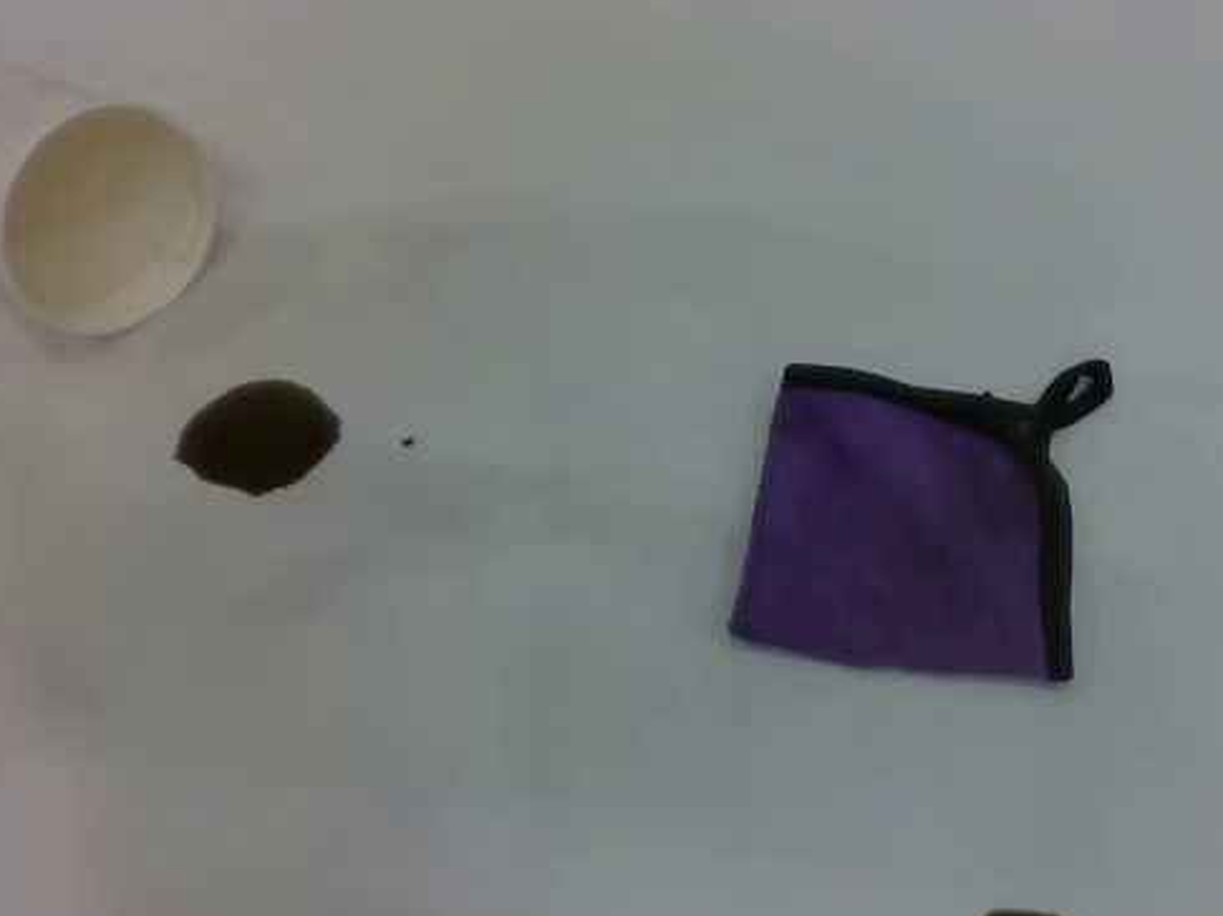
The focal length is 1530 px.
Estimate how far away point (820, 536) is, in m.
0.546
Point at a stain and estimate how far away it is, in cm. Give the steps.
Location: (255, 437)
Endpoints: (212, 483), (307, 389)
Span in pixels = √((307 - 212)² + (483 - 389)²) = 134 px
Actual span ≈ 5.1 cm
Depth = focal length × actual span / span in pixels = 1530 × 5.1 / 134 = 58.2 cm
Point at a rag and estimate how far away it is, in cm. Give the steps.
Location: (906, 523)
Endpoints: (759, 482), (1071, 526)
Span in pixels = √((1071 - 759)² + (526 - 482)²) = 315 px
Actual span ≈ 11.4 cm
Depth = focal length × actual span / span in pixels = 1530 × 11.4 / 315 = 55.4 cm
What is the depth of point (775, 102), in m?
0.667
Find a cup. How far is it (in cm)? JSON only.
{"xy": [99, 218], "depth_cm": 59.3}
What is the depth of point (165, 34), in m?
0.678
